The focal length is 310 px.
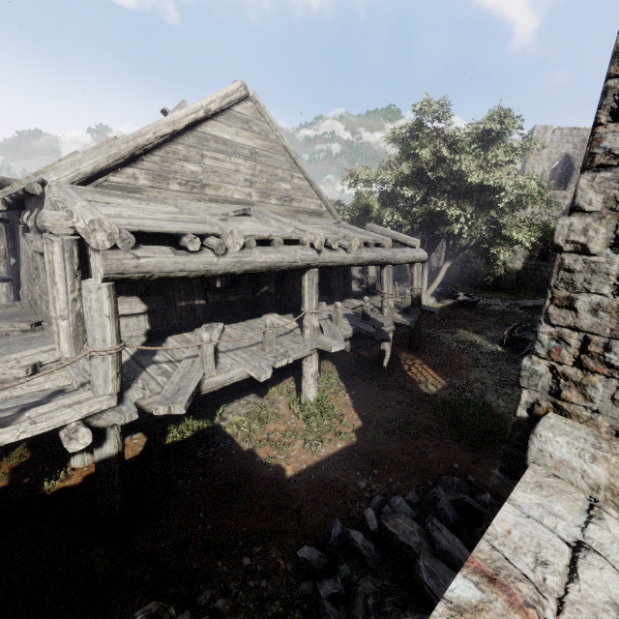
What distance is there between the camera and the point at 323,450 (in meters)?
6.96

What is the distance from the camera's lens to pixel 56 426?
4.07 m

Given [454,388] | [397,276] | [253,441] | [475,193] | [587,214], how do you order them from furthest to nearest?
[397,276], [475,193], [454,388], [253,441], [587,214]

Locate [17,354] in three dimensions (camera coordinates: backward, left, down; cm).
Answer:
(-562, 530, 82)

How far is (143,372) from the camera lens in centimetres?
564

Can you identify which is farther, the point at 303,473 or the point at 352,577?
the point at 303,473

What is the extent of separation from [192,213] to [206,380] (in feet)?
11.6

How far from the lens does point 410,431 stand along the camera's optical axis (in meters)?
7.68

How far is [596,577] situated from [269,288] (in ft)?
26.6

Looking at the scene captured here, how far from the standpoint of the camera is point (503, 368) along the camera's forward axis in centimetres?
1162

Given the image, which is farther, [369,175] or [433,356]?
[369,175]

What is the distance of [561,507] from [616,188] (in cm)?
245

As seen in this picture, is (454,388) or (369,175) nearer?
(454,388)

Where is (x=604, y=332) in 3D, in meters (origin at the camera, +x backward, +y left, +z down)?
(-2.58, -2.46, 0.19)

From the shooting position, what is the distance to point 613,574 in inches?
71.7

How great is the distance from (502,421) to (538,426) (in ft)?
19.0

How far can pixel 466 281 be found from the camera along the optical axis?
2988 cm

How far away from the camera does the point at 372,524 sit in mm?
4672

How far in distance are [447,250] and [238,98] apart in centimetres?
1475

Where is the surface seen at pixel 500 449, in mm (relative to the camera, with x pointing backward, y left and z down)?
(-7207, -4448, 3254)

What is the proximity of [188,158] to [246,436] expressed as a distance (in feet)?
22.2

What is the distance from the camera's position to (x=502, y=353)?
13.2 metres

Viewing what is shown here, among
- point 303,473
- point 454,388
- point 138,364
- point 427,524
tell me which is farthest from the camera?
point 454,388
